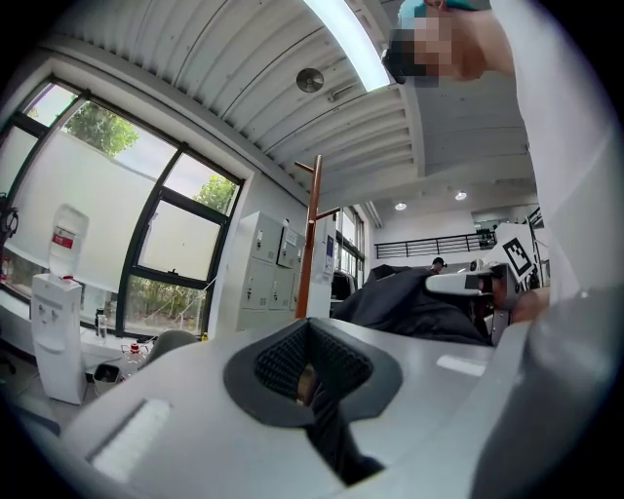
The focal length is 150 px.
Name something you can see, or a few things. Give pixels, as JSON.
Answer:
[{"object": "black strap", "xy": [330, 433]}]

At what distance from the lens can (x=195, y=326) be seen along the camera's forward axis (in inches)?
52.90

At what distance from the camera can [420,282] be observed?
0.17 metres

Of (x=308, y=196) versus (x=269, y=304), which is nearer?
(x=269, y=304)

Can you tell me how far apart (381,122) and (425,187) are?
1.13 metres

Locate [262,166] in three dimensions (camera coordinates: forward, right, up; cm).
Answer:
(185.4, -64.3, 113.1)

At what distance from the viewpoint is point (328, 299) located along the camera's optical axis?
2.18m

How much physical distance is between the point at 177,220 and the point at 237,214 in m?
0.69

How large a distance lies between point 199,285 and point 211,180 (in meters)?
1.33

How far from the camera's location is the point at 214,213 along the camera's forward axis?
1625mm

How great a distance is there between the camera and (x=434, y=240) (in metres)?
5.62

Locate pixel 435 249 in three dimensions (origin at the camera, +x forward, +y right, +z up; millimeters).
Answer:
(5546, 5786, -131)

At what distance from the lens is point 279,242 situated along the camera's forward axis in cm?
152.1

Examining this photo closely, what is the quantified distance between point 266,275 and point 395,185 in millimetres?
2075

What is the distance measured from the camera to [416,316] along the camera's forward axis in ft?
0.50

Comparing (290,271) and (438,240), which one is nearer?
(290,271)

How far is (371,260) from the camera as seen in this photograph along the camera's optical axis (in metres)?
6.74

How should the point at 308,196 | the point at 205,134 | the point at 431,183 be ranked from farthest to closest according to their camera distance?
the point at 308,196, the point at 431,183, the point at 205,134
